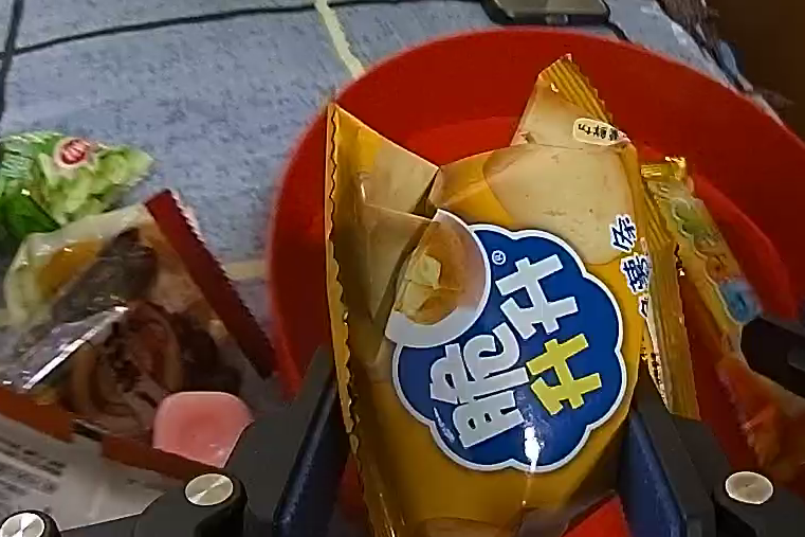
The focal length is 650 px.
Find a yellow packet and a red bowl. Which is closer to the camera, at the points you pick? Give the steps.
Yellow packet: at (489, 288), depth: about 10.2 cm
Red bowl: at (794, 230), depth: about 25.3 cm
Depths: 10.2 < 25.3
Answer: yellow packet
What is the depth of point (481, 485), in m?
0.092
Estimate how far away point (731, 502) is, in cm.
7.3
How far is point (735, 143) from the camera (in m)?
0.263
